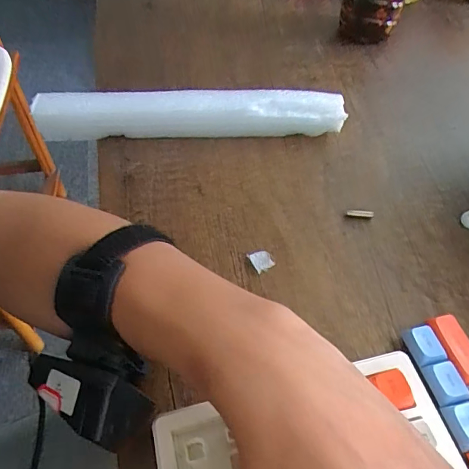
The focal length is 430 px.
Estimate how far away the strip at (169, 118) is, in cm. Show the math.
Opposite edges: (32, 116), (346, 112)
True size ≈ 26.9 cm
Apparent size = √((346 − 32)² + (116 − 112)²) = 314 px
Distance = focal length × true size / apparent size = 430 × 26.9 / 314 = 36.8 cm
